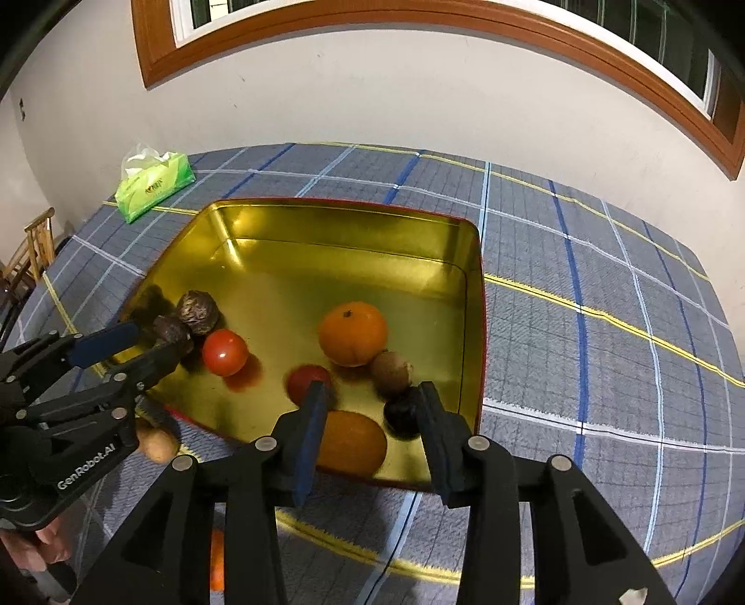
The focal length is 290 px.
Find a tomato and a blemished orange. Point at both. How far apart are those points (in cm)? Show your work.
Tomato: pixel (223, 352), depth: about 16.1 cm
Blemished orange: pixel (353, 332), depth: about 16.0 cm
Offset in the image plane: about 8.2 cm
Depth offset = 16.1 - 16.0 = 0.1 cm
Straight-line distance = sqrt(offset in the image plane^2 + depth offset^2) = sqrt(8.2^2 + 0.1^2) = 8.2 cm
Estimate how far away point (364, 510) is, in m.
0.13
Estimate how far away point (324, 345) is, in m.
0.17
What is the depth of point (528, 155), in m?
0.41
